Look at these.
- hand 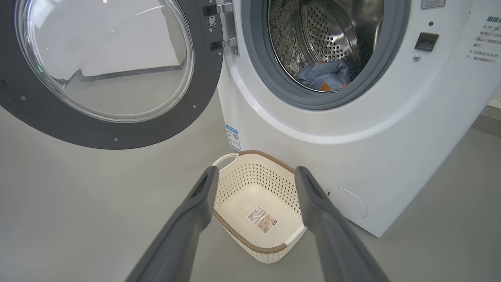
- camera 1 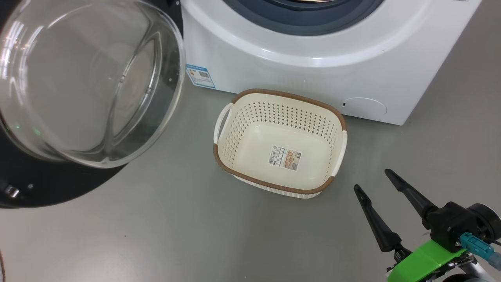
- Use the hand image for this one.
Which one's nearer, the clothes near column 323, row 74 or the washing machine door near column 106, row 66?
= washing machine door
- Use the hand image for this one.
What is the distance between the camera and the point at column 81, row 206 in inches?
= 25
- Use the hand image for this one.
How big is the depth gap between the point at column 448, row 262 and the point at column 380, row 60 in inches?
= 5
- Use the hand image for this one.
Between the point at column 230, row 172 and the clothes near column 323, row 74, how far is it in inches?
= 15
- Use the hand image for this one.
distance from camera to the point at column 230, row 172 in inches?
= 23
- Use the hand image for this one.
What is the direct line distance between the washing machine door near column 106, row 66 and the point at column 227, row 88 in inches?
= 12
